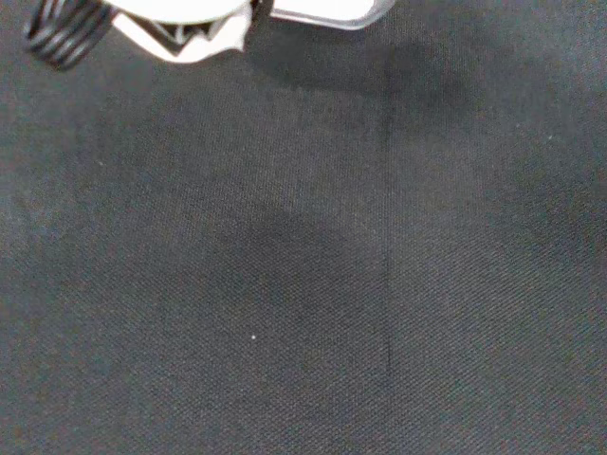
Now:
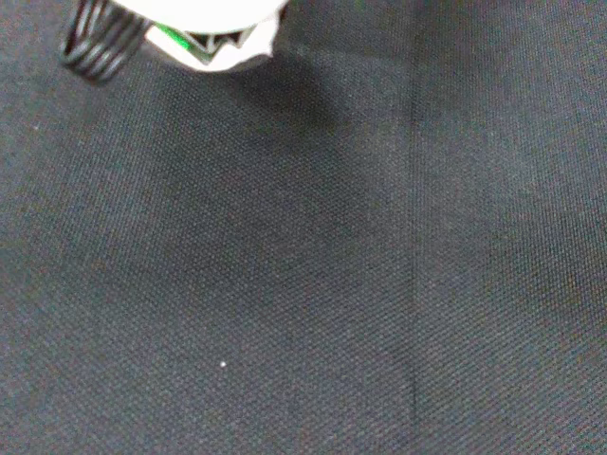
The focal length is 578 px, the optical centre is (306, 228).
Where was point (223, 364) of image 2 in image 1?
[253, 337]
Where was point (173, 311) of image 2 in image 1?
[215, 300]
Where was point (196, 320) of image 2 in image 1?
[233, 307]
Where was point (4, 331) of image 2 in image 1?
[98, 319]
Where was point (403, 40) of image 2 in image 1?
[379, 78]
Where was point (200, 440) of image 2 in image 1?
[241, 389]
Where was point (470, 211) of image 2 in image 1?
[431, 217]
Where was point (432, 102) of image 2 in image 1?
[402, 130]
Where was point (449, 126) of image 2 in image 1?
[415, 149]
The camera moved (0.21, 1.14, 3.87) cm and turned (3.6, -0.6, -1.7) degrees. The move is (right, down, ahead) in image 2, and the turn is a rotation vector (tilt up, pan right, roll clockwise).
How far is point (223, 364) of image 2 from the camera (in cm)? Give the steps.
Same point in image 1: (253, 337)
Lens distortion: small
With the camera's turn undone = (253, 337) rotated by (-3.6, 0.6, 1.7) degrees = (255, 373)
Shift in x = 255 - 223 = 32 px
Pixels from centre = 255 - 306 = -51 px
Depth = (focal length × move right - pixels from centre × move ahead) / shift = (578 × 0.21 - (-51) × 3.87) / 32 = (121.38 - (-197.37)) / 32 = 318.75 / 32 = 10.0 cm
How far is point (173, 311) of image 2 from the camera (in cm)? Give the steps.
Same point in image 1: (215, 300)
Lens distortion: small
With the camera's turn undone = (215, 300) rotated by (-3.6, 0.6, 1.7) degrees = (218, 334)
Shift in x = 218 - 173 = 45 px
Pixels from centre = 218 - 306 = -88 px
Depth = (focal length × move right - pixels from centre × move ahead) / shift = (578 × 0.21 - (-88) × 3.87) / 45 = (121.38 - (-340.56)) / 45 = 461.94 / 45 = 10.3 cm
